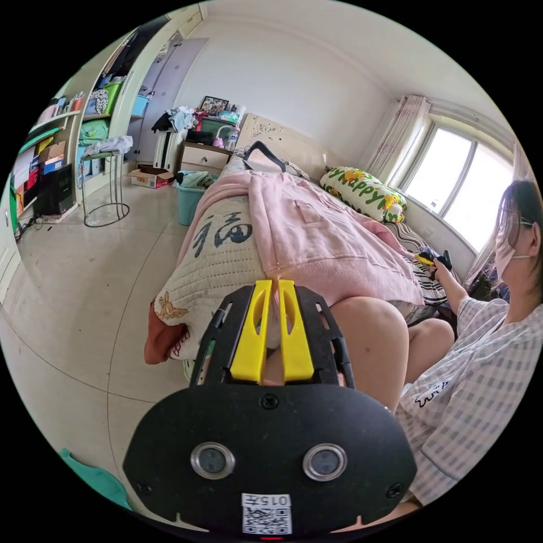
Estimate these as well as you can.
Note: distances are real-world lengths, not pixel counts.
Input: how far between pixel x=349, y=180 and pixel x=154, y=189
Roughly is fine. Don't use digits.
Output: ninety-two inches
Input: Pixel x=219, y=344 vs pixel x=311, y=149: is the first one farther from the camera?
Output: no
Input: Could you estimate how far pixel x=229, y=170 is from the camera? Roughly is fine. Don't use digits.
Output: thirty inches
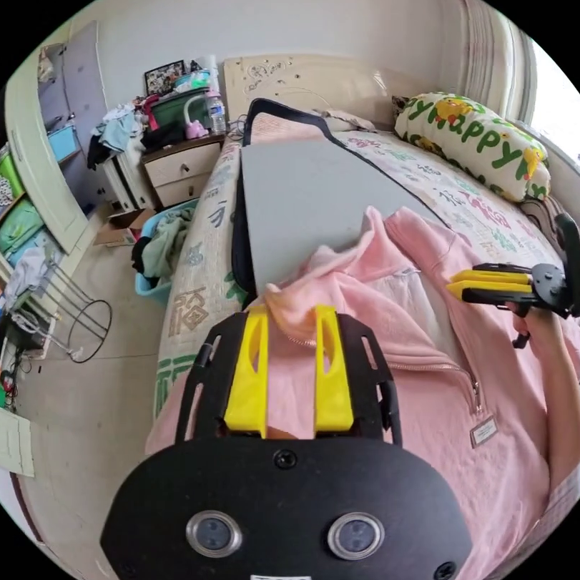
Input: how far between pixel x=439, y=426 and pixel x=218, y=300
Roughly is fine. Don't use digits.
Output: fourteen inches
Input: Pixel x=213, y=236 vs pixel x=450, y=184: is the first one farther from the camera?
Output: no
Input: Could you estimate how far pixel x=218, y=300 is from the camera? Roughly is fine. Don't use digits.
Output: twelve inches
